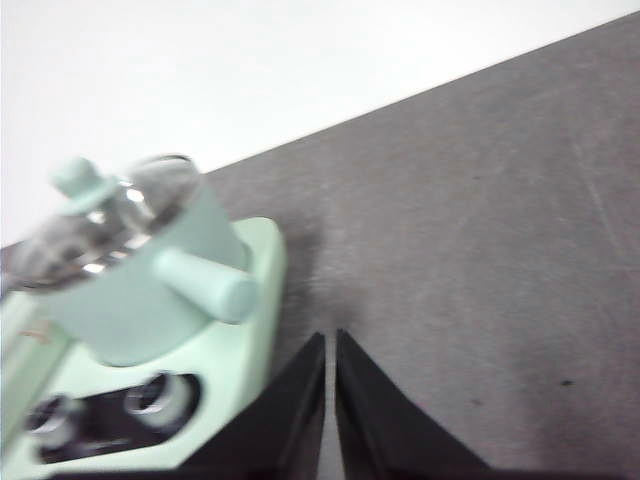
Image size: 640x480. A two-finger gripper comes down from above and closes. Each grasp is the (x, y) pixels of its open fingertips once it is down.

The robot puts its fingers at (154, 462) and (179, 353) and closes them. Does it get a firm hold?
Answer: No

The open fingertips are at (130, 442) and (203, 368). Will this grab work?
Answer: Yes

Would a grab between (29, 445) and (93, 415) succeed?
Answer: Yes

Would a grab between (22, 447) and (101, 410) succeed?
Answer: Yes

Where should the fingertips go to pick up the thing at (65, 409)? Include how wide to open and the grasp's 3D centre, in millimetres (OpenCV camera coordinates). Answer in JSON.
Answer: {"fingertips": [[27, 437], [99, 411]], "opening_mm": 58, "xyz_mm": [-181, 127, 308]}

